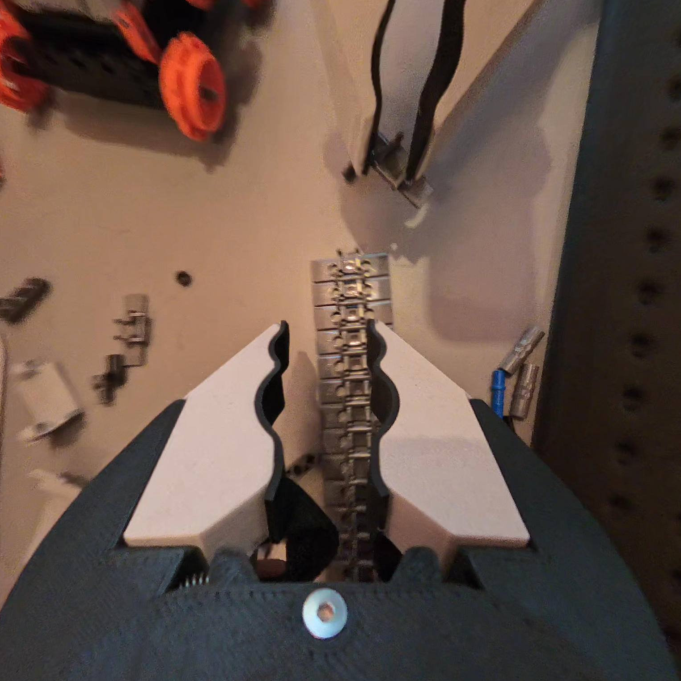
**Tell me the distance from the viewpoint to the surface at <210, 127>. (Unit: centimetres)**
~18.6 cm

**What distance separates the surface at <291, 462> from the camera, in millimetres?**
~173 mm

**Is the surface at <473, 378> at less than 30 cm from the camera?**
yes

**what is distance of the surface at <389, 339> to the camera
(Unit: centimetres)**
~12.0 cm

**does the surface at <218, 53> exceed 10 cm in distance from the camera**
yes

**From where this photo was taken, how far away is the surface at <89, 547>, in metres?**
~0.057 m

